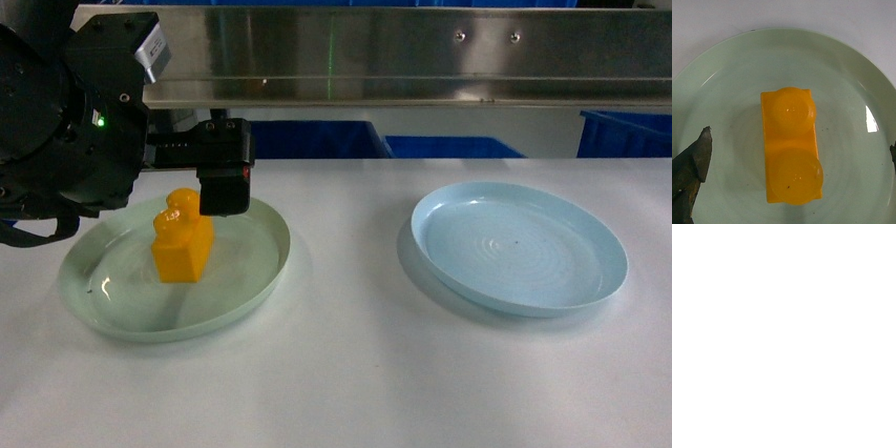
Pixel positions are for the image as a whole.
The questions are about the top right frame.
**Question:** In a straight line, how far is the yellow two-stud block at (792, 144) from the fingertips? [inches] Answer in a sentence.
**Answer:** I estimate 0.2 inches.

